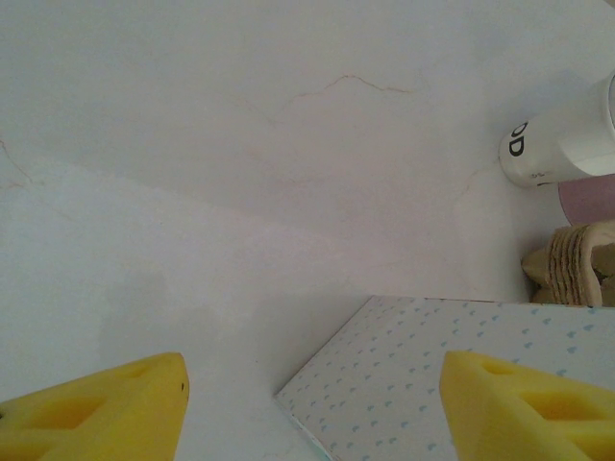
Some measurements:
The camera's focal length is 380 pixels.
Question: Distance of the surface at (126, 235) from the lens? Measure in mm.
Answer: 240 mm

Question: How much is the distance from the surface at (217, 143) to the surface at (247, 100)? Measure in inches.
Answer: 1.7 in

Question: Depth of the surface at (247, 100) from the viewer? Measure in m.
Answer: 0.287 m

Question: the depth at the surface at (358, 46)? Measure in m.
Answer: 0.338 m

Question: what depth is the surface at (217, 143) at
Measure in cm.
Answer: 27.3 cm

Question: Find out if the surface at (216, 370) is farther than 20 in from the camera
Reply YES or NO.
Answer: NO

